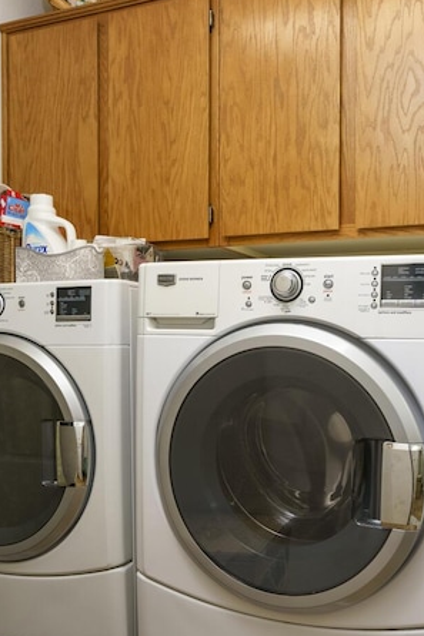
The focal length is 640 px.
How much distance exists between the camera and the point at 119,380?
1.57 m

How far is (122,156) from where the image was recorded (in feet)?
7.06

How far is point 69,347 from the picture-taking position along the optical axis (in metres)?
1.59

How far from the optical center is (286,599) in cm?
124

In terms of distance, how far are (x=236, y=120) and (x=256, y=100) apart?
0.08 metres

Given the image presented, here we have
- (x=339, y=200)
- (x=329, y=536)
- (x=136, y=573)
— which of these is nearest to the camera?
(x=329, y=536)

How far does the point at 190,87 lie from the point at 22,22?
729 millimetres

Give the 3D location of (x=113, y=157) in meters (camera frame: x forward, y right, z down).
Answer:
(2.17, -0.32, -0.52)

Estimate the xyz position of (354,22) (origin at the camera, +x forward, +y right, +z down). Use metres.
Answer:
(1.81, 0.40, -0.82)

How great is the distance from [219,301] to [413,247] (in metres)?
0.86

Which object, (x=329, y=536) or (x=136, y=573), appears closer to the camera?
(x=329, y=536)

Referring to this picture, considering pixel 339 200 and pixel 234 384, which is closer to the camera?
pixel 234 384

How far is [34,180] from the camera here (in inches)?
91.4

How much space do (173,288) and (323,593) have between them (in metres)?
0.71

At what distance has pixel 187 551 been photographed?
1.37m

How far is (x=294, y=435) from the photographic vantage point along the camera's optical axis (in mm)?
1294

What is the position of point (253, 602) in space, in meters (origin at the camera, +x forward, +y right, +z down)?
(1.30, 0.09, 0.60)

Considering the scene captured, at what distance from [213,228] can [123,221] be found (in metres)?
0.33

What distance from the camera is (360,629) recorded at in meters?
1.22

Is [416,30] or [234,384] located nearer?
[234,384]

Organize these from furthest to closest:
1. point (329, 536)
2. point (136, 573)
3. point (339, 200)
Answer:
point (339, 200)
point (136, 573)
point (329, 536)

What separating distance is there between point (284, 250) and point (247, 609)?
125cm

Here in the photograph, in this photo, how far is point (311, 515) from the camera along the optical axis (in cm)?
126
